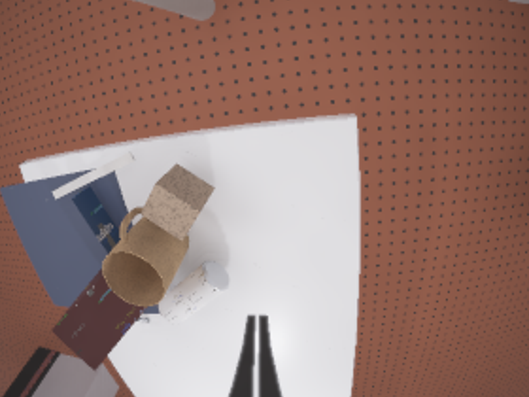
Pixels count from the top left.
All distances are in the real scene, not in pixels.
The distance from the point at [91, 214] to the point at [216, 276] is 21.4 cm.
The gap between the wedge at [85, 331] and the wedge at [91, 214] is 2.2 cm.
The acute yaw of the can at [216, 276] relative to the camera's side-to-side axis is 45 deg.
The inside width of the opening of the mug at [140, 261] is 9.0 cm.
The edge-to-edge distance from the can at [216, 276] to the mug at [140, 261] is 2.3 cm.
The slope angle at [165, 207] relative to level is 0 deg.
